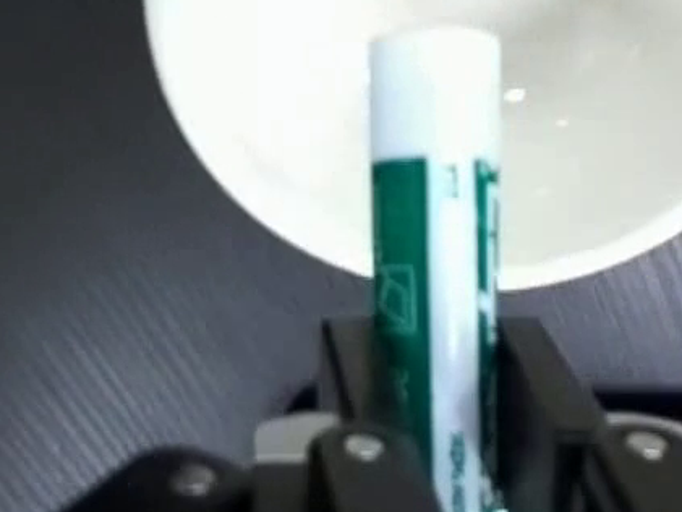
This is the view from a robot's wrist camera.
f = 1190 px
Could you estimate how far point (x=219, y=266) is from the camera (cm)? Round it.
33 centimetres
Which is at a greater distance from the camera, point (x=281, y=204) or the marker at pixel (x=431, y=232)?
point (x=281, y=204)
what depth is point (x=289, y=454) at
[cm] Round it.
14 centimetres
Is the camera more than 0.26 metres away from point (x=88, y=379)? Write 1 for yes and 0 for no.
1
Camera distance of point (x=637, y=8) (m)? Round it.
0.27 metres
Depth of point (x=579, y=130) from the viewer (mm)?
272 millimetres
